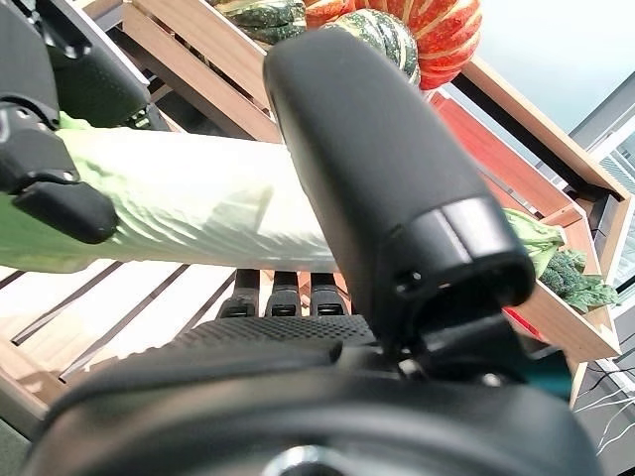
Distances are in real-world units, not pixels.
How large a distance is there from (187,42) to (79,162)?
14.91 inches

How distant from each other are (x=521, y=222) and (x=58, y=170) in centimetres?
51.7

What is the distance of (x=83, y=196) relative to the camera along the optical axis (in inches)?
5.53

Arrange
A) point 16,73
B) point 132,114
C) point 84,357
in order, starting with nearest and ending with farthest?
point 16,73
point 132,114
point 84,357

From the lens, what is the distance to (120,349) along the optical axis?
15.97 inches

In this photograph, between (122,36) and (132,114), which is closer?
(132,114)

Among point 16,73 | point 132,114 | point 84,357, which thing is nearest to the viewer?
point 16,73

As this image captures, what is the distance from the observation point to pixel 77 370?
374 mm

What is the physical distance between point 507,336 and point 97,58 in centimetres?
23.1

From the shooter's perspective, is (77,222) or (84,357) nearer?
(77,222)

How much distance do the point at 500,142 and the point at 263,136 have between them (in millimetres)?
500

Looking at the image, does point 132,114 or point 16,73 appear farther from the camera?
point 132,114

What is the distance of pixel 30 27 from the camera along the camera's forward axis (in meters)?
0.14

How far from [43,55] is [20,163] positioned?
6.2 centimetres

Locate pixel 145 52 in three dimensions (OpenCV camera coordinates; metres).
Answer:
(-0.271, -0.288, 0.481)

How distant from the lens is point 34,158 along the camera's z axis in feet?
0.41

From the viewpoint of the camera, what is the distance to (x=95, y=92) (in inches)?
7.17

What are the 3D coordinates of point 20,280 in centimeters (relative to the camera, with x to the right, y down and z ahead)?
(-39.0, 6.4, 39.4)

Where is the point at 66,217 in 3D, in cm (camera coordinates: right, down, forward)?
(-11.3, -0.6, 13.7)

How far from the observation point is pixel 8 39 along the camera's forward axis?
12.9cm

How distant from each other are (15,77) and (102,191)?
5.7 cm

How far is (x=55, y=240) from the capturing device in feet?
0.51

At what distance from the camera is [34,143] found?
127 millimetres
